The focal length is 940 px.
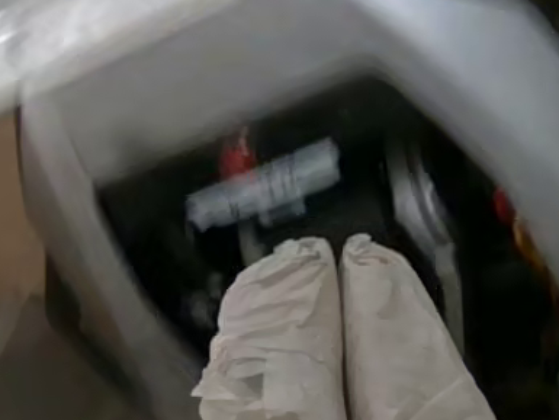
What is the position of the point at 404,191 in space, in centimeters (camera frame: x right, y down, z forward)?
(8.9, -1.2, 68.9)

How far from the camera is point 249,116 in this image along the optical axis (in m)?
0.654

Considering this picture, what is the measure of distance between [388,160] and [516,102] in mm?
98

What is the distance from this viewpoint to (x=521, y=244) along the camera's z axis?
700 mm

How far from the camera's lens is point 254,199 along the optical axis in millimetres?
707

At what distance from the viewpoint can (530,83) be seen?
2.018 ft

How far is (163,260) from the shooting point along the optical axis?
0.761m

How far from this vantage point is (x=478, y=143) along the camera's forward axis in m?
0.630

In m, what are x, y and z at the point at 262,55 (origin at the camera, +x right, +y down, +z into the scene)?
(-0.013, -0.097, 0.619)

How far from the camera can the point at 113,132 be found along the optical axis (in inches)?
26.83

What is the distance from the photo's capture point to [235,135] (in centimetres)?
66.5

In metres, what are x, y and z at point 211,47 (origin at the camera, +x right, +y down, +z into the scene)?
(-0.046, -0.103, 0.621)

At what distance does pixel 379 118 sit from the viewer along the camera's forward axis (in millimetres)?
641
